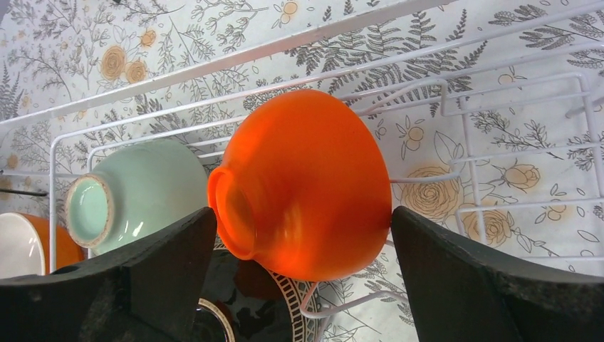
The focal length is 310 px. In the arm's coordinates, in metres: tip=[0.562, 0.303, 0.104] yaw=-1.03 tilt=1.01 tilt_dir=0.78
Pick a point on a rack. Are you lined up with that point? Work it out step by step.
Rack: pixel (456, 107)
Going straight down, the gripper lands at: (303, 212)
Offset right in the picture ≈ 0.079 m
Offset up in the picture ≈ 0.071 m
Picture right, in the arm's axes = (cos(yaw), sin(yaw)) = (cos(-1.03), sin(-1.03)) = (0.515, -0.857)
Picture up, in the arm's axes = (-sin(yaw), cos(yaw)) = (0.857, 0.515)
Move = offset right × picture right + offset up × picture up = 0.079 × (0.515, -0.857) + 0.071 × (0.857, 0.515) = (0.102, -0.031) m
New position = tip + move = (0.562, 0.303) + (0.102, -0.031) = (0.664, 0.272) m
Length of the move = √(0.102² + (-0.031)²) = 0.107 m
Lined up (within 0.02 m)? 0.107 ≥ 0.02, so no
